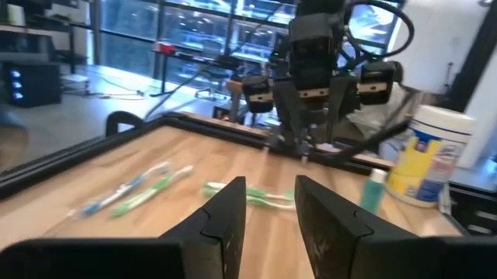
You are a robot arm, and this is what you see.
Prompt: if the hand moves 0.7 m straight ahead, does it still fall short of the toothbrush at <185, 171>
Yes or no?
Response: No.

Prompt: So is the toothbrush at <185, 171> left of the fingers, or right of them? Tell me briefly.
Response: Pretty sure it's left.

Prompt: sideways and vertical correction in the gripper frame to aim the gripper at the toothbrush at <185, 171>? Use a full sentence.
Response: It's 0.141 m left and 0.171 m down in the gripper's frame.

